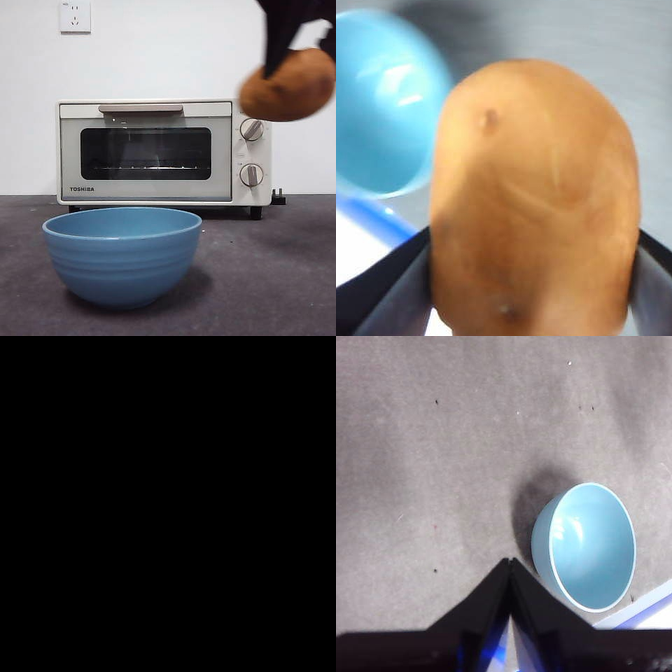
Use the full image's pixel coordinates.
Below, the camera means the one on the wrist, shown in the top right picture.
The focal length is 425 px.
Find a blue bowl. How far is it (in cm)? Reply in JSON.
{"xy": [363, 100], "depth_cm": 32.1}
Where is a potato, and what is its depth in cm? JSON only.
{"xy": [534, 210], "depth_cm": 9.4}
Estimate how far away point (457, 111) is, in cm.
10.4
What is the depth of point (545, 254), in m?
0.094
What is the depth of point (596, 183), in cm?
9.7
